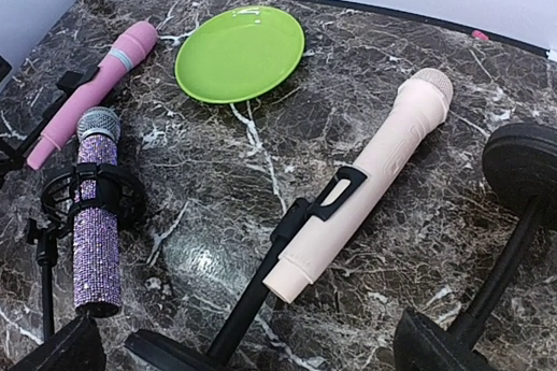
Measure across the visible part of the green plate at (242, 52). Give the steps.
Physical size ≈ 14.9 cm
Edges: (179, 84), (299, 25)
Size in pixels = √((299 - 179)² + (84 - 25)²) = 134 px
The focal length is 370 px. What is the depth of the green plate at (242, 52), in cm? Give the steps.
Distance = focal length · physical size / size in pixels = 370 · 14.9 / 134 = 41.1 cm
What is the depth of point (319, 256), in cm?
23.5
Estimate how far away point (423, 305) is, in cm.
24.1
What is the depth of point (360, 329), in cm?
24.7
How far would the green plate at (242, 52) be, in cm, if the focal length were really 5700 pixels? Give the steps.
Distance = focal length · physical size / size in pixels = 5700 · 14.9 / 134 = 633.8 cm
